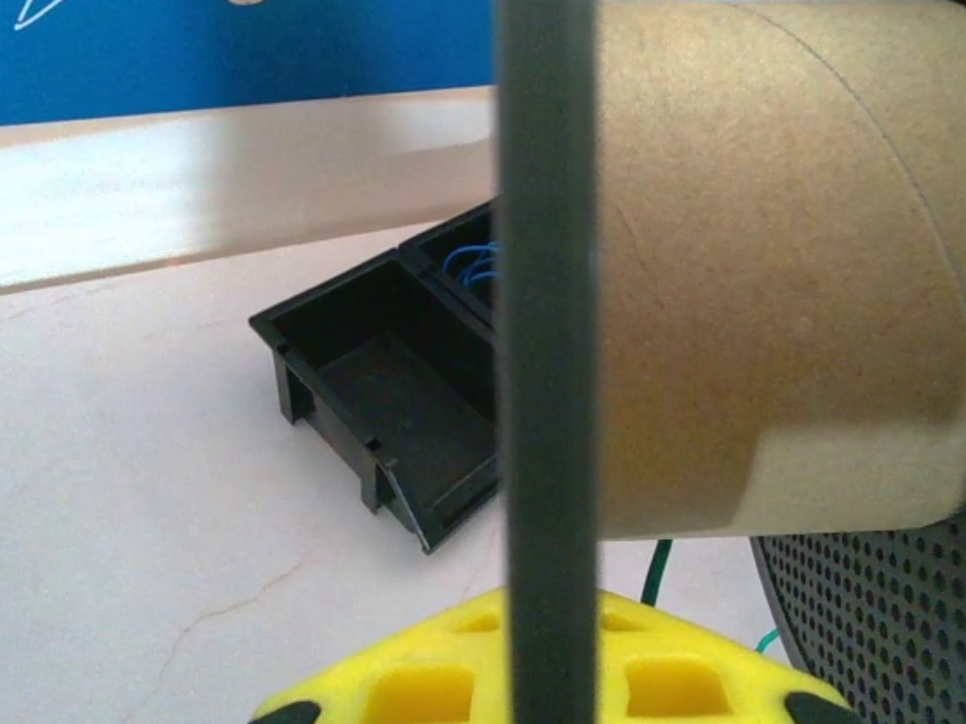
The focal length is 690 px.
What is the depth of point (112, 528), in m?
0.411
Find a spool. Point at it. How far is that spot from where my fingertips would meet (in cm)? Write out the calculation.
Where the fingertips would meet: at (553, 624), depth ≈ 9.4 cm
Spool: at (829, 213), depth ≈ 7.6 cm
Ahead = object depth − fingertip depth = 7.6 − 9.4 = -1.8 cm
Right of the fingertips ≈ 3.0 cm
Down from the fingertips ≈ -5.2 cm
Straight-line distance = √(ahead² + right² + down²) = √((-1.8)² + 3.0² + (-5.2)²) = 6.3 cm
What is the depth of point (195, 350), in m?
0.500
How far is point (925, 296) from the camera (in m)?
0.078
